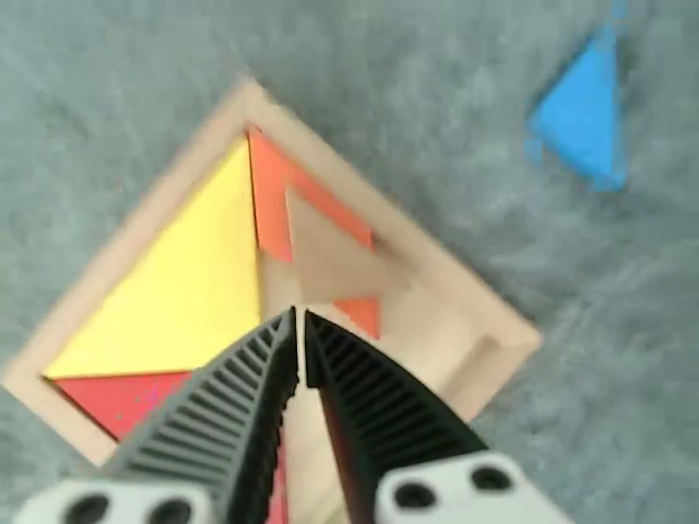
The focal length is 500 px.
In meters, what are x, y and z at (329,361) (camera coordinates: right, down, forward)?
(-0.002, 0.023, 0.106)

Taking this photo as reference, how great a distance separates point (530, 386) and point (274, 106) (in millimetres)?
112

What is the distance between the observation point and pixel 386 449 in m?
0.08

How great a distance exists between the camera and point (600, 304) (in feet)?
0.48

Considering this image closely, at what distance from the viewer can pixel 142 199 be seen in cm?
15.2

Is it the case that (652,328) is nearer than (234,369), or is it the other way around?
(234,369)

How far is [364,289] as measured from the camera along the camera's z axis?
0.467 ft

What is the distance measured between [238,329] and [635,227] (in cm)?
11.8

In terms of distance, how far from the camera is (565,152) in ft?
0.47

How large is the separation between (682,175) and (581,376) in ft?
0.21

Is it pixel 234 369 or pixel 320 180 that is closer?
pixel 234 369

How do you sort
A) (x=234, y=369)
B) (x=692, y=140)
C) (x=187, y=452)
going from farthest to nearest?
(x=692, y=140), (x=234, y=369), (x=187, y=452)

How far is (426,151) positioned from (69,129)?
10.8 centimetres

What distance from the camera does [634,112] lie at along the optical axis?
142 millimetres

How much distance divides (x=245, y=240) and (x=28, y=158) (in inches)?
2.83

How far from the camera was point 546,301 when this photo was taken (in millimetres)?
146

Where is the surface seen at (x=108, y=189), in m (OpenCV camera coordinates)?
(-0.070, -0.020, 0.151)

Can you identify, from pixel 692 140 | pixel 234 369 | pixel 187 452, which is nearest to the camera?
pixel 187 452

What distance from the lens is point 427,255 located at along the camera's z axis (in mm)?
141

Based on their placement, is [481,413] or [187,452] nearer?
[187,452]

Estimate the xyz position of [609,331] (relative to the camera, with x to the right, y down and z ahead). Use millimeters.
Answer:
(80, 22, 147)

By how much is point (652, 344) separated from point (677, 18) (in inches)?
3.71

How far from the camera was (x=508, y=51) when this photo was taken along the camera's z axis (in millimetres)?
145
